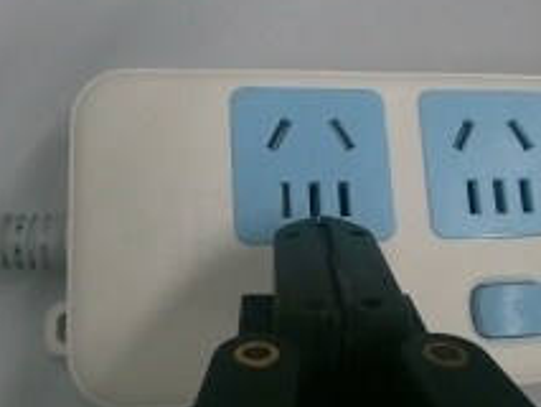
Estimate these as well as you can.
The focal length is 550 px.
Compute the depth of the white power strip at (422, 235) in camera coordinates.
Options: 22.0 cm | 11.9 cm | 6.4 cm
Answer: 11.9 cm
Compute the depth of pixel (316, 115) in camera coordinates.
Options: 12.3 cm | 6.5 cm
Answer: 12.3 cm
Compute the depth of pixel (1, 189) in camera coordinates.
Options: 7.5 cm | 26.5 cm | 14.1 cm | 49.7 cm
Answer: 14.1 cm
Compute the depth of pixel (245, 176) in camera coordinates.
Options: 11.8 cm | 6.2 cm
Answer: 11.8 cm
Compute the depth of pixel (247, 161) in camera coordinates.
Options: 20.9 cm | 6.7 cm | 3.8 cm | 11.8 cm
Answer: 11.8 cm
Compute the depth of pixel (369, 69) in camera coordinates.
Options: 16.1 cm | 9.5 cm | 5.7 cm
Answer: 16.1 cm
